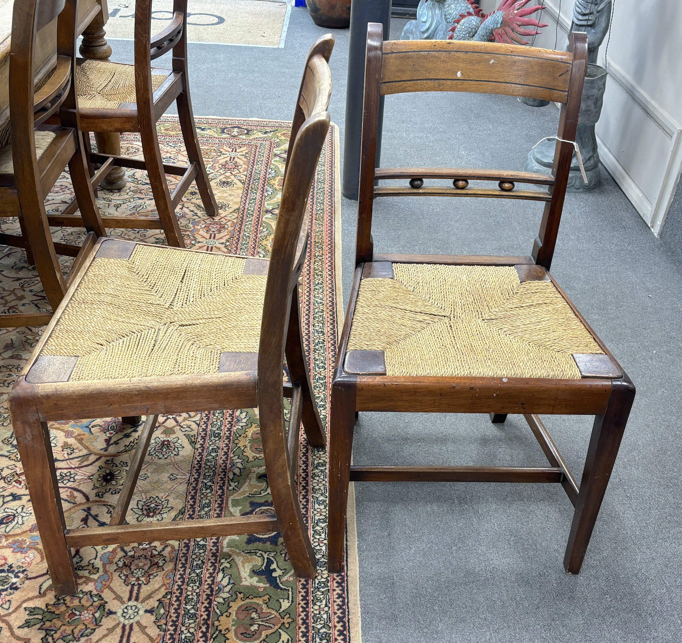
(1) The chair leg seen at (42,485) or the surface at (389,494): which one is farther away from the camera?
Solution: surface at (389,494)
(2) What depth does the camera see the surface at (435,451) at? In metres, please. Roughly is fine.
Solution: 2.4
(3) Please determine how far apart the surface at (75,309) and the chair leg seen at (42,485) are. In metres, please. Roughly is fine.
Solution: 0.3
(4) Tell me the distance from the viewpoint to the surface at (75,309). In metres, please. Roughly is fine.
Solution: 1.9
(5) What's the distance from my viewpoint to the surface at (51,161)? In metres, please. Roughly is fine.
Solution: 2.4
